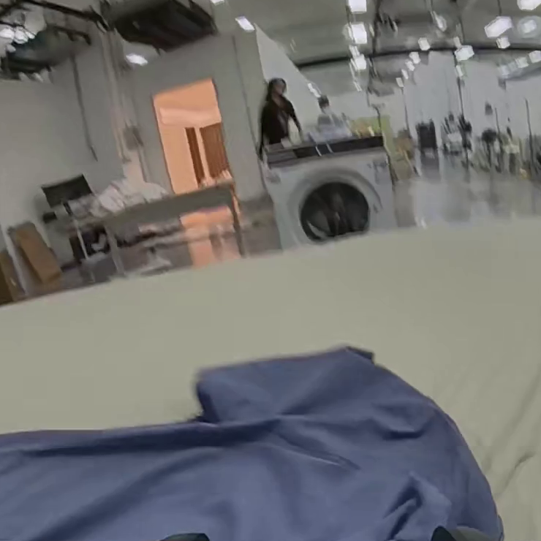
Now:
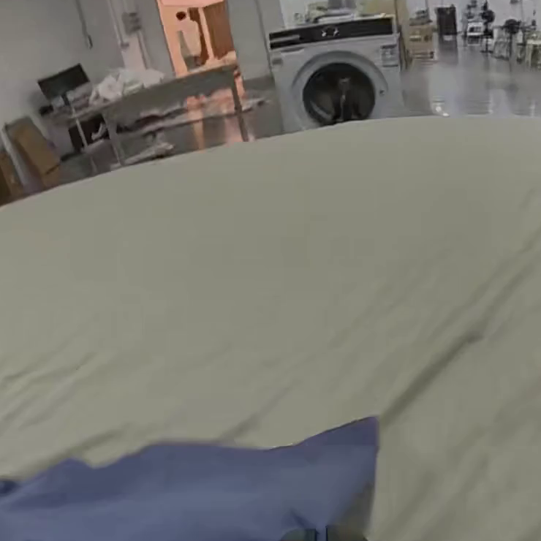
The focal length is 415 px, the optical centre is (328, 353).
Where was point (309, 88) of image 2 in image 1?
[305, 205]
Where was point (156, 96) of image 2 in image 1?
[155, 211]
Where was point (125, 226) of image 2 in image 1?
[128, 338]
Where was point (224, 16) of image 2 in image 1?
[219, 137]
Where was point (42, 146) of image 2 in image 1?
[43, 253]
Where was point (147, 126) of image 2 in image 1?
[146, 242]
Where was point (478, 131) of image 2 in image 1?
[482, 239]
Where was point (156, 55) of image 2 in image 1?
[155, 172]
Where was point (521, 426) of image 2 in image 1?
out of view
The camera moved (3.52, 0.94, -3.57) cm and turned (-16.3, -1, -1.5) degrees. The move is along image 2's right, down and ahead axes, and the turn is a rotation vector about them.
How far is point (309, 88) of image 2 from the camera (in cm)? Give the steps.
In image 1: (305, 205)
Lens distortion: too large to triangulate
Depth ≈ 173.9 cm
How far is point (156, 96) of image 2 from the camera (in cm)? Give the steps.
In image 1: (155, 211)
Lens distortion: too large to triangulate
Depth ≈ 169.8 cm
